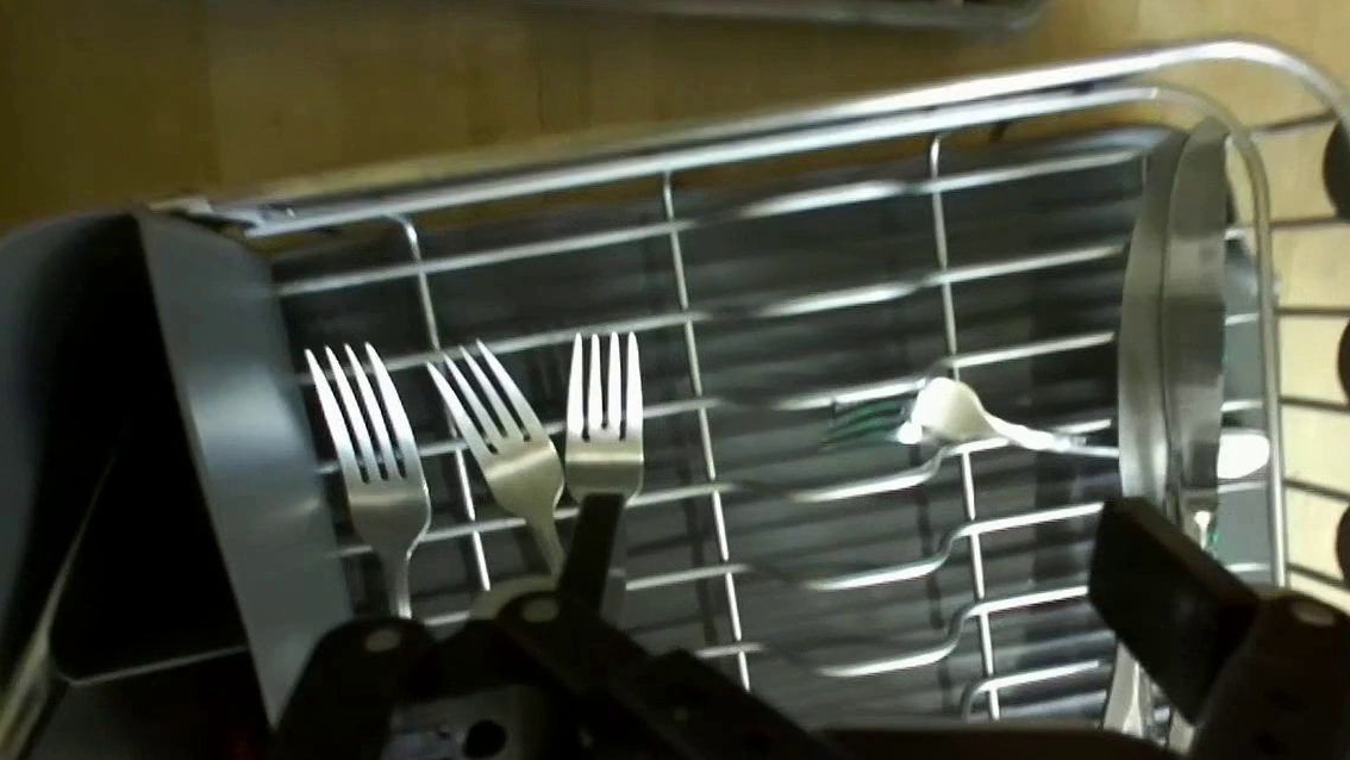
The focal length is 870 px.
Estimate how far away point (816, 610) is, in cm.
33.0
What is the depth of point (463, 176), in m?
0.230
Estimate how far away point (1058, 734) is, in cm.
9.5
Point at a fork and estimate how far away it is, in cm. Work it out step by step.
Location: (380, 456)
Endpoints: (345, 347), (408, 568)
Size in pixels = sqrt((408 - 345)**2 + (568 - 347)**2) = 230 px
Real size ~ 7.9 cm
Distance = focal length * real size / size in pixels = 870 * 7.9 / 230 = 29.9 cm
